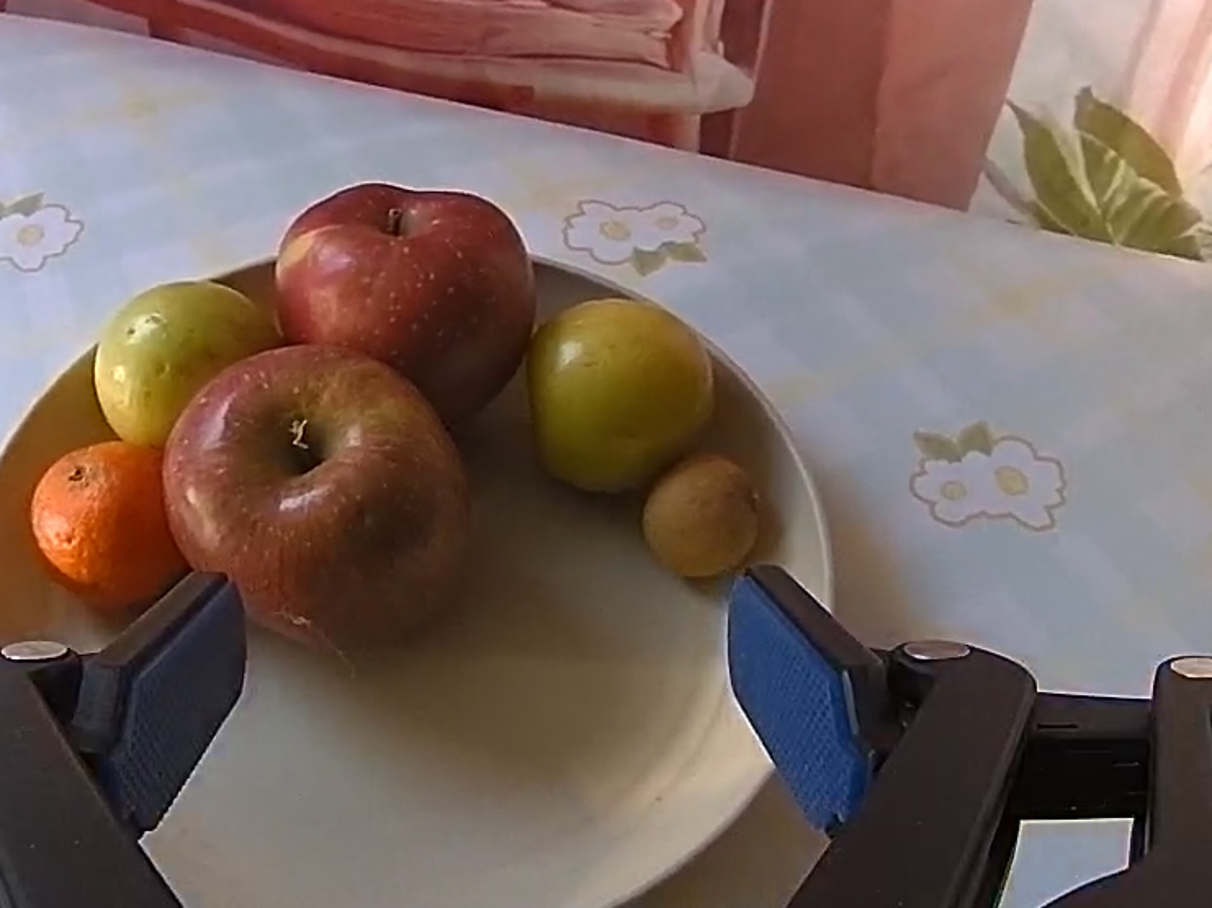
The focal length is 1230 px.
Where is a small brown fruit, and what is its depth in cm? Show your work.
Position in the image: (700, 514)
Endpoints: (644, 539), (761, 500)
Size in pixels = √((761 - 644)² + (539 - 500)²) = 123 px
True size ≈ 2.9 cm
Distance from the camera = focal length · true size / size in pixels = 1230 · 2.9 / 123 = 29.0 cm
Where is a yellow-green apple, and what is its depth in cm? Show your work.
Position in the image: (174, 349)
Endpoints: (103, 411), (238, 290)
Size in pixels = √((238 - 103)² + (411 - 290)²) = 181 px
True size ≈ 4.4 cm
Distance from the camera = focal length · true size / size in pixels = 1230 · 4.4 / 181 = 29.9 cm
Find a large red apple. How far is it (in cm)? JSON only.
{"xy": [316, 499], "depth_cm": 23.7}
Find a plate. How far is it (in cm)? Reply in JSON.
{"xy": [543, 745], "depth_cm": 25.4}
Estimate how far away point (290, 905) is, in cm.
22.2
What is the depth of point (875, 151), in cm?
53.8
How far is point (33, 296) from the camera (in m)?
0.363
